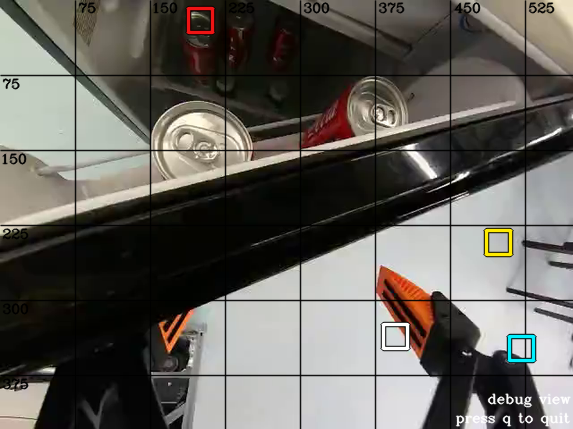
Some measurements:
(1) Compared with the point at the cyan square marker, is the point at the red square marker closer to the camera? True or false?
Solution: true
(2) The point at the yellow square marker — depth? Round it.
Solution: 53in, roughly.
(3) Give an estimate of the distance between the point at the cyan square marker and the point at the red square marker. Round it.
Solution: Roughly 98in in a straight line.
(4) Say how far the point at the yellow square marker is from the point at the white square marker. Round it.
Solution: Looks like 37in.
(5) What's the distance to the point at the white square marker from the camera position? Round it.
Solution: 44in, roughly.
